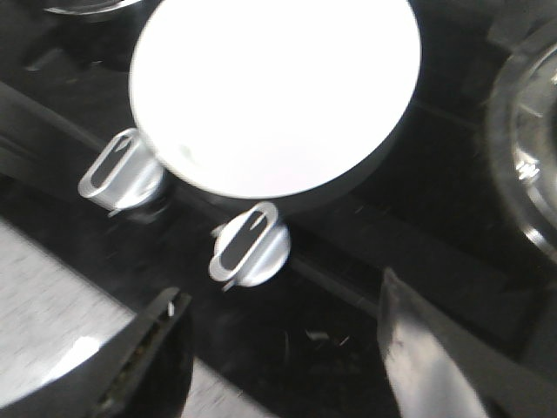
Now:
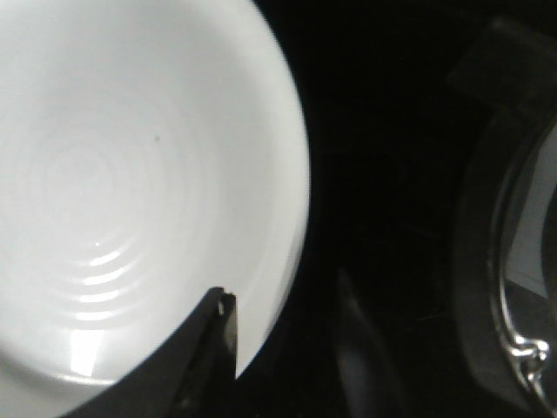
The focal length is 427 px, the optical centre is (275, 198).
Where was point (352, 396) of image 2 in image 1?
on the gripper
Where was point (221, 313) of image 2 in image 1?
on the gripper
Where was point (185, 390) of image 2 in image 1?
on the gripper
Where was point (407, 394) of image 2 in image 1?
on the gripper
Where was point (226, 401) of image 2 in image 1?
on the gripper
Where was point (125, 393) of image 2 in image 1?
on the gripper
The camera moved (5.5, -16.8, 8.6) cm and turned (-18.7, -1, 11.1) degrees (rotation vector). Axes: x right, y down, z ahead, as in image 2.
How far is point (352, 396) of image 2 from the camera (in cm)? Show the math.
Same point in image 1: it moves with the camera, so can't triangulate
Depth ≈ 9.7 cm
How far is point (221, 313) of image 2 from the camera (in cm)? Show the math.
Same point in image 1: it moves with the camera, so can't triangulate
Depth ≈ 9.6 cm
